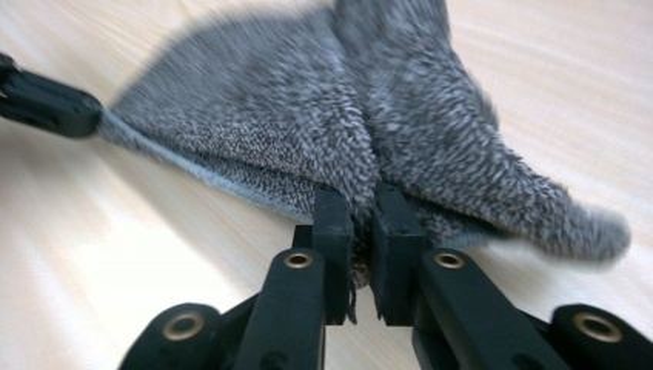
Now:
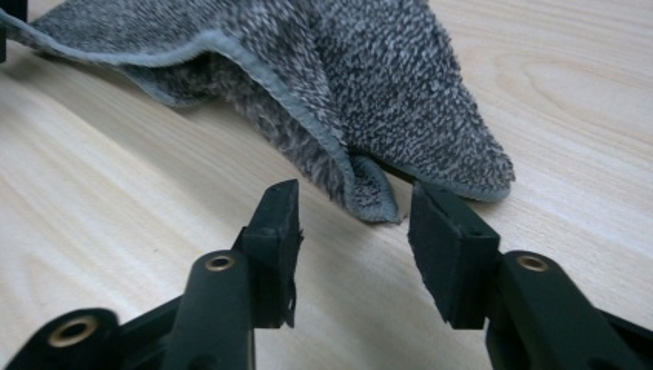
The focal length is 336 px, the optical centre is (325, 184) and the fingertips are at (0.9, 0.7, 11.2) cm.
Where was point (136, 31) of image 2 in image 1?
[213, 143]
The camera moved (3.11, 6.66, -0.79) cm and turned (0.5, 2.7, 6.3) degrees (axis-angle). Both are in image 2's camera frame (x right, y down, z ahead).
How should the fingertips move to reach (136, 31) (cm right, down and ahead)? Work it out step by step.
In image 1: (213, 143)
Lens distortion: small
With the camera's turn undone = (213, 143) rotated by (-0.5, -2.7, -6.3) degrees = (191, 159)
Disparity in y = 159 - 31 = 128 px
Pixels from centre = 159 - 184 = -25 px
Depth = (focal length · move down - pixels from centre · move ahead) / disparity = (336 · 6.66 - (-25) · (-0.79)) / 128 = (2237.76 - 19.75) / 128 = 2218.01 / 128 = 17.3 cm
Right of the camera ≈ -9.9 cm
Down from the camera ≈ -8.0 cm
Offset = (right, down, depth) - fingertips = (-9.9, -8.0, 17.3) - (0.9, 0.7, 11.2) = (-10.8, -8.7, 6.1) cm
Between the fingers? no
